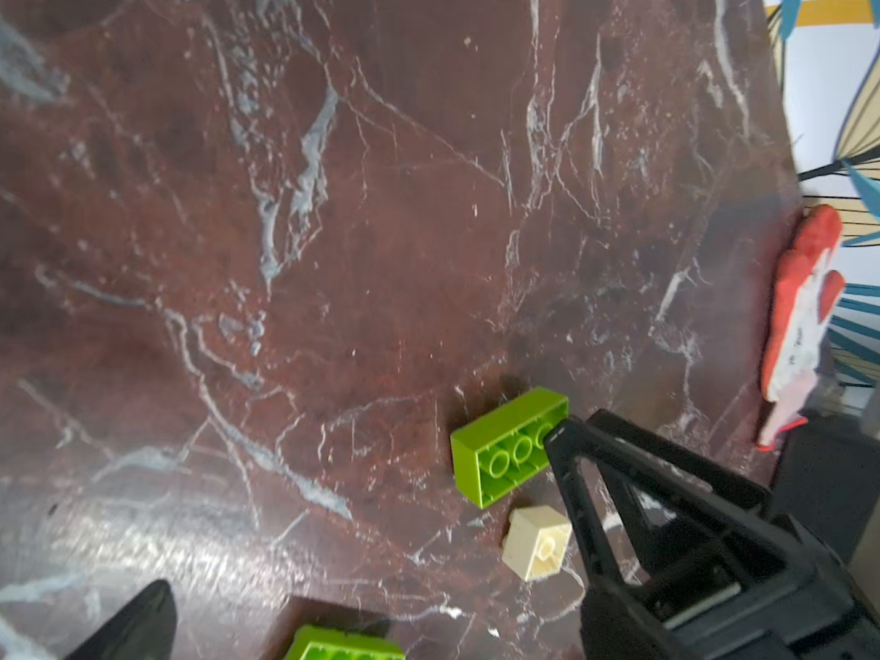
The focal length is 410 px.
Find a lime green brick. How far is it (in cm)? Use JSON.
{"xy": [496, 445], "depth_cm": 20.5}
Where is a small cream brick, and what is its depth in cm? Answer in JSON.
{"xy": [533, 545], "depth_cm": 23.5}
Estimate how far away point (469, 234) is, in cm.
18.7
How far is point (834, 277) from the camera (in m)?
0.417
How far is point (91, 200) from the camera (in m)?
0.117
